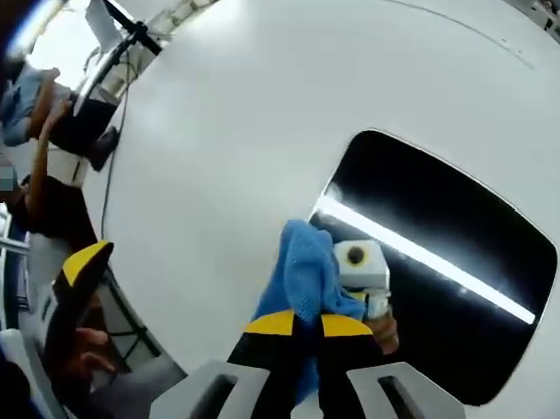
- depth of the spot at pixel <233, 364>: 5.8 cm
- depth of the spot at pixel <451, 108>: 12.4 cm
- depth of the spot at pixel <429, 73>: 13.6 cm
- depth of the spot at pixel <183, 166>: 20.6 cm
- depth of the spot at pixel <261, 172>: 17.0 cm
